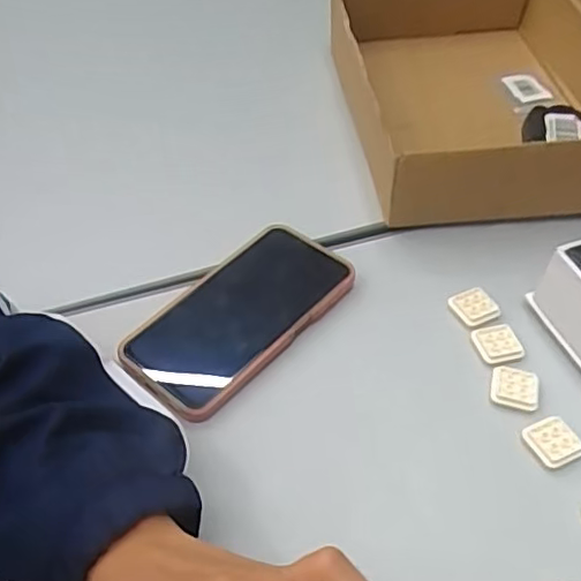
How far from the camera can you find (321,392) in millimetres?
417

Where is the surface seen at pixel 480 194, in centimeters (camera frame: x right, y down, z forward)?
(13.8, -7.0, 49.1)

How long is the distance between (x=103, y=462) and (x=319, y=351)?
0.185 metres

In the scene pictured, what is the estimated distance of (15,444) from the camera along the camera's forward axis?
300 millimetres

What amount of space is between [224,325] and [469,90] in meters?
0.358

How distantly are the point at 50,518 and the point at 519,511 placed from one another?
253mm

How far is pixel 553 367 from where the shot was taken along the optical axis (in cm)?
44.2

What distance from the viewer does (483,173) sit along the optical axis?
0.476m

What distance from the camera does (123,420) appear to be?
335mm

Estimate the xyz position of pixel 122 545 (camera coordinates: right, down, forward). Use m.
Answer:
(-0.071, 0.109, 0.263)

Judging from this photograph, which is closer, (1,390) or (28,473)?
(28,473)

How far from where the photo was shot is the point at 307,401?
0.413 meters

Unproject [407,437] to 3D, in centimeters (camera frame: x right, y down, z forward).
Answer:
(7.1, 9.0, 39.6)

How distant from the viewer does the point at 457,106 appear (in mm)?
631

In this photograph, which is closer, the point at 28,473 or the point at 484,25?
the point at 28,473

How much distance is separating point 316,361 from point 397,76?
0.339 metres

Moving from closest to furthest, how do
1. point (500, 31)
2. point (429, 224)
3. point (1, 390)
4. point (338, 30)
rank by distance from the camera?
point (1, 390) < point (429, 224) < point (338, 30) < point (500, 31)

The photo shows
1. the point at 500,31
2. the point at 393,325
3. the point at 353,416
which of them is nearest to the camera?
the point at 353,416

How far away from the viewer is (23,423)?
307 mm

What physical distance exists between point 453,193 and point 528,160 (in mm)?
54

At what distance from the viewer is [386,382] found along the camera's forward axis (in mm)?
422

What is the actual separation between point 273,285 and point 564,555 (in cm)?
24.3

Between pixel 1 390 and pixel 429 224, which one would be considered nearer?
pixel 1 390
